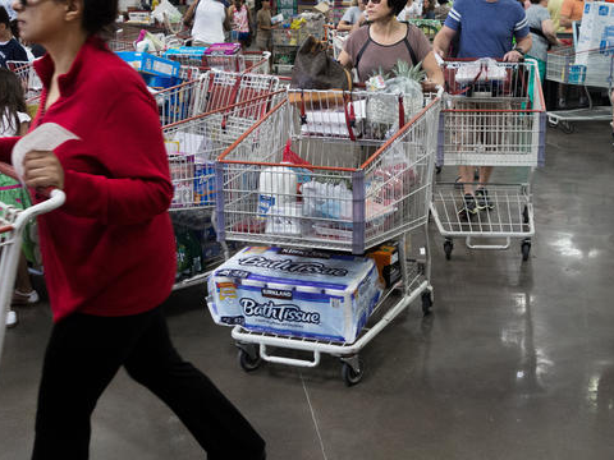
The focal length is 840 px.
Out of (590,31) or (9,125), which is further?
(590,31)

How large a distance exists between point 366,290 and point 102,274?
6.86ft

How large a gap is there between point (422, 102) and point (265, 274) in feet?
4.41

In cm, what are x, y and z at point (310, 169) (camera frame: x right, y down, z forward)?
(1, -28, 383)

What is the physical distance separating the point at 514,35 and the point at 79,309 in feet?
17.3

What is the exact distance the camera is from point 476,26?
655cm

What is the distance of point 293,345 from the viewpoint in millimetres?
4021

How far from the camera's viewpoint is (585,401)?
12.6 feet

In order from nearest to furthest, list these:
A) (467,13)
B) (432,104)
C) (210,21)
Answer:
(432,104) → (467,13) → (210,21)

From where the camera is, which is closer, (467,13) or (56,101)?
(56,101)

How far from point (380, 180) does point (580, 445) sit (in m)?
1.49

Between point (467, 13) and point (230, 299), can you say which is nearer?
point (230, 299)

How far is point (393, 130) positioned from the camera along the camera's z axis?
14.3 ft

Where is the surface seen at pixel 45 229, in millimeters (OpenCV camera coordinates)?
(-690, -2, 2218)

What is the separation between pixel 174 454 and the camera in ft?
11.4

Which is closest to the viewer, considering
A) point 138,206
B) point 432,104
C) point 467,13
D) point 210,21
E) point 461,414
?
point 138,206

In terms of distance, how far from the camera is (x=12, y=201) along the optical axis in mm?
4727

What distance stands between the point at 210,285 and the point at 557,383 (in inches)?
69.7

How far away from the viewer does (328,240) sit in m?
3.90

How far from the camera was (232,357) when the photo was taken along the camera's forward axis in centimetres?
441

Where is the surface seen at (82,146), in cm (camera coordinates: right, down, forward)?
(-55, -21, 207)

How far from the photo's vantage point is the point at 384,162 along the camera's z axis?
4048 millimetres

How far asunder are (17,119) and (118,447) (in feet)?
7.36
